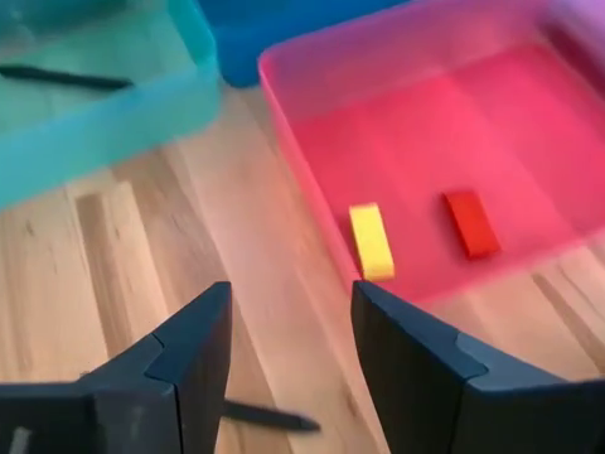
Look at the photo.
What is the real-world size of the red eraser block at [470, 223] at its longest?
~0.048 metres
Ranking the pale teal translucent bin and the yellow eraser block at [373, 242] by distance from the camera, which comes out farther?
The pale teal translucent bin
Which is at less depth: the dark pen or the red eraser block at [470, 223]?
The red eraser block
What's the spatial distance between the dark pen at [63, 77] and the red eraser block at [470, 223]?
~0.353 metres
